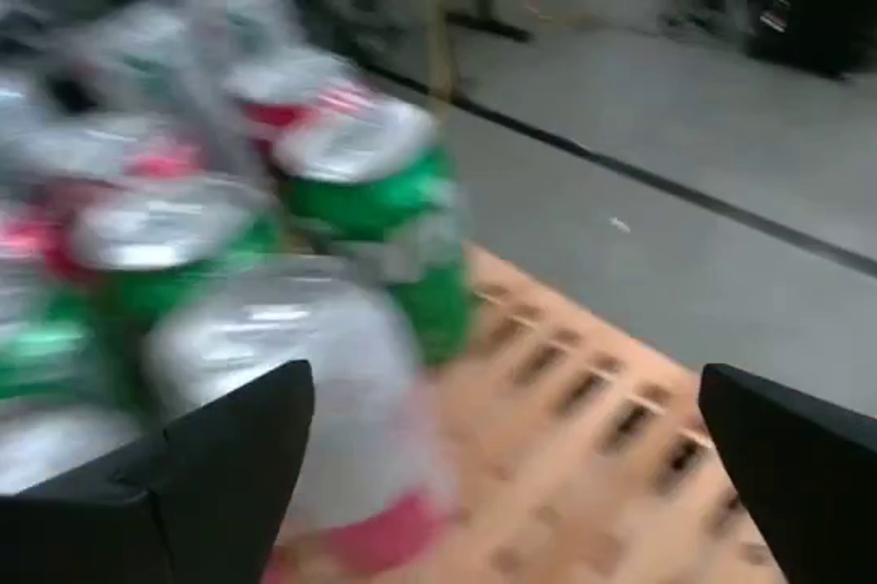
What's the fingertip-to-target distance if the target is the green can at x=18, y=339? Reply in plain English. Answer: Approximately 0.163 m.
